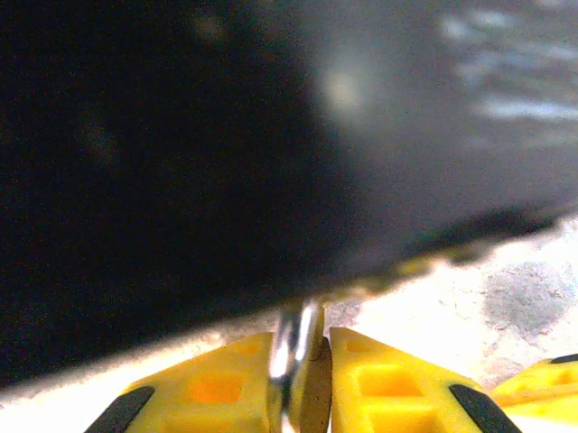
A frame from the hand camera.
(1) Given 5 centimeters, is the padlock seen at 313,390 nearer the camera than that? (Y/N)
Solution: N.
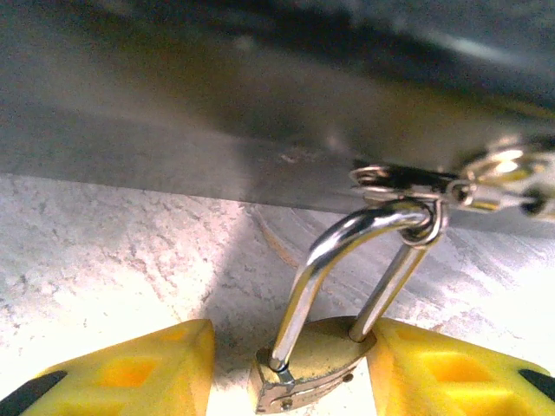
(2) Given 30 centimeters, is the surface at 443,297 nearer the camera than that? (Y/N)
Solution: Y.
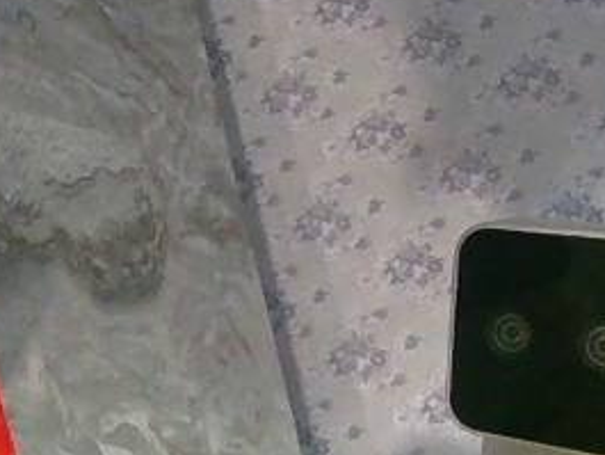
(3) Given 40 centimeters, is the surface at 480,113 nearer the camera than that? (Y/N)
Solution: N.
